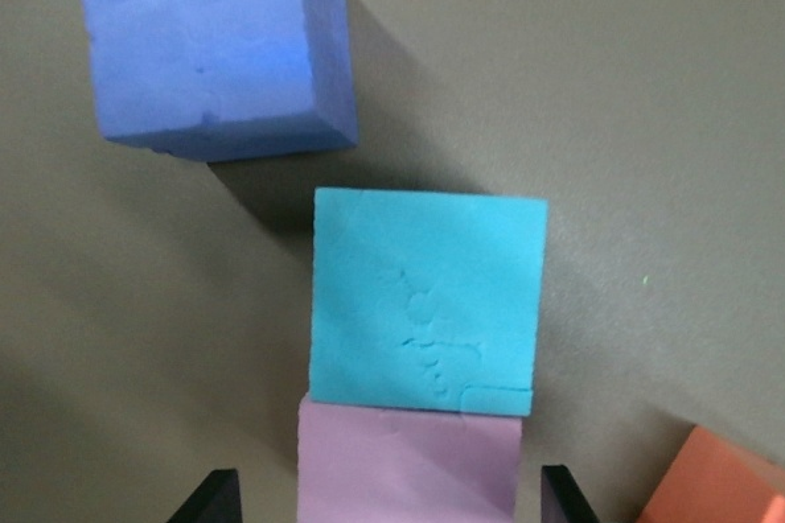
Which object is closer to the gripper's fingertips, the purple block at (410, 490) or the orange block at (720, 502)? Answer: purple block
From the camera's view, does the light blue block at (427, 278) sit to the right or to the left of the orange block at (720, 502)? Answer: left
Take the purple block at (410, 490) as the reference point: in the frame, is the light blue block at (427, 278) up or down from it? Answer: up
